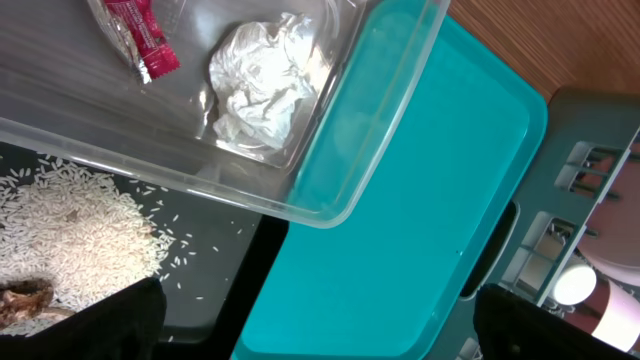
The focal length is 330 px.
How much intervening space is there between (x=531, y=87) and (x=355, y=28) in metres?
0.247

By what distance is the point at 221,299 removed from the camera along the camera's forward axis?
12.50 inches

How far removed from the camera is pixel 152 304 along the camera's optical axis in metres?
0.089

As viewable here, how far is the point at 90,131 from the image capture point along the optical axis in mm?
224

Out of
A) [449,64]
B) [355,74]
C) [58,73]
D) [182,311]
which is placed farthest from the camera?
[449,64]

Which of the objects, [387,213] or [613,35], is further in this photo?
[613,35]

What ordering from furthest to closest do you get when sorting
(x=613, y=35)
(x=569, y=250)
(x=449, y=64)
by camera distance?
1. (x=613, y=35)
2. (x=569, y=250)
3. (x=449, y=64)

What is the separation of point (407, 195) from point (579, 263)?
8.97 inches

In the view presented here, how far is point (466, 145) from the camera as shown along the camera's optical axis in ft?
1.279

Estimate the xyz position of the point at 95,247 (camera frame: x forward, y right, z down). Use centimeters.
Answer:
(25.3, -17.7, 5.2)

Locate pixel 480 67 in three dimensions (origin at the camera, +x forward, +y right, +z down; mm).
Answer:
(359, 177, -126)

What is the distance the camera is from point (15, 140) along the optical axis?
0.441 feet

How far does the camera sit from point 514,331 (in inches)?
3.02

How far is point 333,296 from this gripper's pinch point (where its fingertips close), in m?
0.300

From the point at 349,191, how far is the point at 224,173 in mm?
113

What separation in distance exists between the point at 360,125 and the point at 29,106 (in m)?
0.220

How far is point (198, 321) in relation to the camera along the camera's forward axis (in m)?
0.315

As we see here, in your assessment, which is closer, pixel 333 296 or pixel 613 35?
pixel 333 296

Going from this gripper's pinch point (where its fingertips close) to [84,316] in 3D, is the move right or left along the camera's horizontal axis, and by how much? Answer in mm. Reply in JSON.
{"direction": "left", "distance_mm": 49}

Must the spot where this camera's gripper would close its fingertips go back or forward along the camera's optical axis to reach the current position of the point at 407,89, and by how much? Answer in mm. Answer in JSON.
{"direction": "forward", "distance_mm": 114}

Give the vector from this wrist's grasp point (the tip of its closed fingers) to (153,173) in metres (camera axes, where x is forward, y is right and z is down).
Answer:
(0.069, -0.084, -0.037)

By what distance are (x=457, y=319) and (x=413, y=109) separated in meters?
0.303

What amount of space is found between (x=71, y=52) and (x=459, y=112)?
0.359m

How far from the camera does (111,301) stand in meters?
0.075

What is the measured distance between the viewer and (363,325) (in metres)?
0.414

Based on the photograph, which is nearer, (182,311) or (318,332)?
(182,311)

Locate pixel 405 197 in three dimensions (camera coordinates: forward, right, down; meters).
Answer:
(0.377, 0.098, 0.019)
